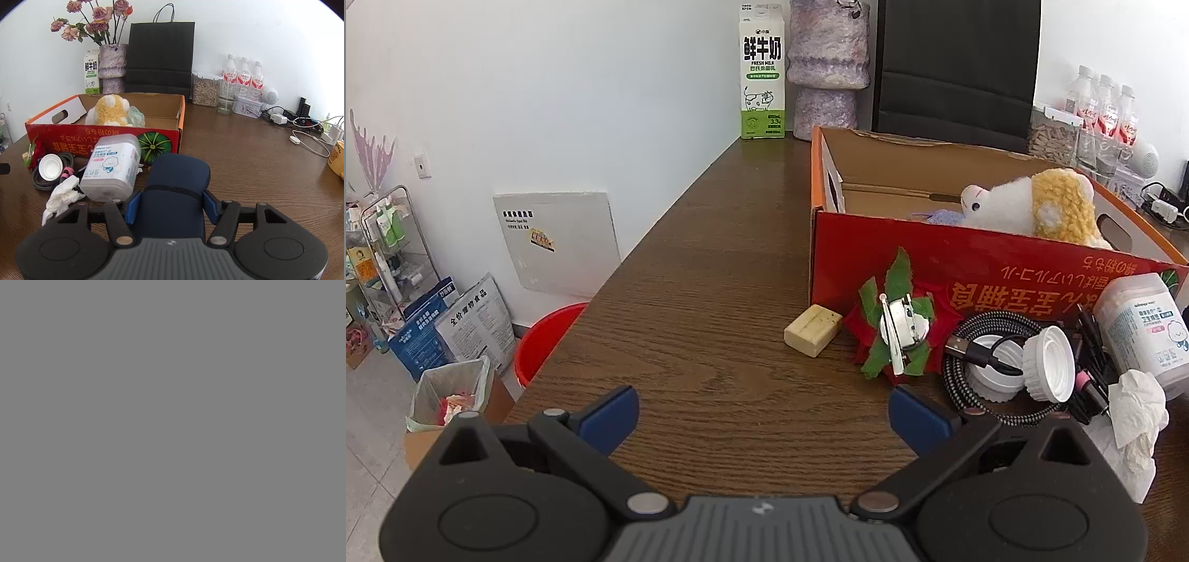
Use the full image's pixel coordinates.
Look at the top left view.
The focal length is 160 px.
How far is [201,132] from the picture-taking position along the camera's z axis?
39.1 cm

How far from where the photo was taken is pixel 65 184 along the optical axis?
0.523ft

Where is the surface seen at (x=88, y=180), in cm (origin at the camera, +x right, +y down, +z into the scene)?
(-9.6, 2.8, 16.4)

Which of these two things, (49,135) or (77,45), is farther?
(77,45)

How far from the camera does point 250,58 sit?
21.23 inches

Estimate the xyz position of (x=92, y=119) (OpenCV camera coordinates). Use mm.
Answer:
(-156, -72, 281)

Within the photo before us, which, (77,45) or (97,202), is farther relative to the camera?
(77,45)

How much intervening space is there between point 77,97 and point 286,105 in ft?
2.893

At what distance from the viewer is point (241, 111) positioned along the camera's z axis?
55.2 cm

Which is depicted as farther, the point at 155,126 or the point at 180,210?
the point at 155,126

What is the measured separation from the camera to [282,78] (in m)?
0.549

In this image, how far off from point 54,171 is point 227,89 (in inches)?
22.51

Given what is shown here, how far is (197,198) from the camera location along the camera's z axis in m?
0.120

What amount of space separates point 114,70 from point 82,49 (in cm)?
31.5

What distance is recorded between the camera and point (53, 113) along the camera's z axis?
31.5 cm

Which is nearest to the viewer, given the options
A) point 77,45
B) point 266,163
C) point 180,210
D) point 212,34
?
point 180,210

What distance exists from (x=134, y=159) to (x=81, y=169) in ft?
0.316

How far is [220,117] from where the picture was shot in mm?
503

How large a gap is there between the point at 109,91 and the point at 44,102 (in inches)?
25.40

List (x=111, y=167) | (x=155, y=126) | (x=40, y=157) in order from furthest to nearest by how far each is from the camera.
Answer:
(x=155, y=126)
(x=40, y=157)
(x=111, y=167)

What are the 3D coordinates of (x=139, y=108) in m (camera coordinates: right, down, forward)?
(-0.093, -0.134, 0.432)

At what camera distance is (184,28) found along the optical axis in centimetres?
43.6

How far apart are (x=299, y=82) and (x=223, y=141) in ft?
2.045
